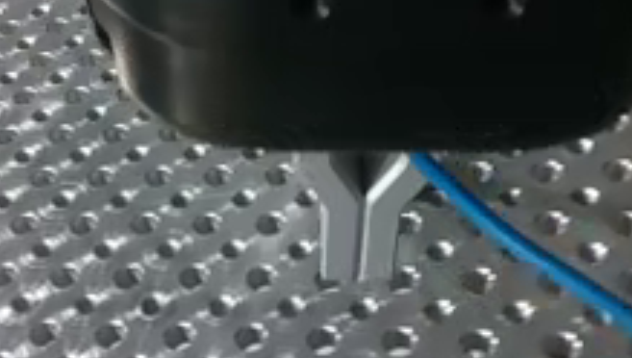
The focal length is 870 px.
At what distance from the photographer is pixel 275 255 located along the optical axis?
0.831 feet

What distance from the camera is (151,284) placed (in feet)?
0.827

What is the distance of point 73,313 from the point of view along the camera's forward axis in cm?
24.9

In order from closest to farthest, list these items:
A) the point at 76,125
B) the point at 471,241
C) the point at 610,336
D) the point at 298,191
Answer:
the point at 610,336, the point at 471,241, the point at 298,191, the point at 76,125

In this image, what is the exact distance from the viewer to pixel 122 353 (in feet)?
0.778

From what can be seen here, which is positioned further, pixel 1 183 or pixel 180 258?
pixel 1 183

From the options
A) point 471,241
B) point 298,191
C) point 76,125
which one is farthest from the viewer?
point 76,125

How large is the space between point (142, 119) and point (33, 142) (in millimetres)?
38

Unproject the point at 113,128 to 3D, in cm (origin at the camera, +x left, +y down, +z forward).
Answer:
(6.9, -1.7, 30.1)

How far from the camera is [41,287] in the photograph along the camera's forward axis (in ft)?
0.845

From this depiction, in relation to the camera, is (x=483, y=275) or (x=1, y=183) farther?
(x=1, y=183)

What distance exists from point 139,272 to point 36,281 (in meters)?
0.031

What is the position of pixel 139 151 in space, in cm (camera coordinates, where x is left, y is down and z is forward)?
(5.9, -0.9, 29.3)

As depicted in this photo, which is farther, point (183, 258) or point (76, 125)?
point (76, 125)

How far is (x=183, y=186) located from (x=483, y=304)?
102 mm

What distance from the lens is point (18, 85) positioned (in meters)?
0.323

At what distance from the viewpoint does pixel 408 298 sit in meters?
0.237

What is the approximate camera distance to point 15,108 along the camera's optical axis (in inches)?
12.36

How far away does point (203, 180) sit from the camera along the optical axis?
0.278m

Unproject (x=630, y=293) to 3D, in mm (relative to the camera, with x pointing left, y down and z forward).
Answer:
(-82, 30, 229)

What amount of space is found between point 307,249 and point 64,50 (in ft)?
0.459
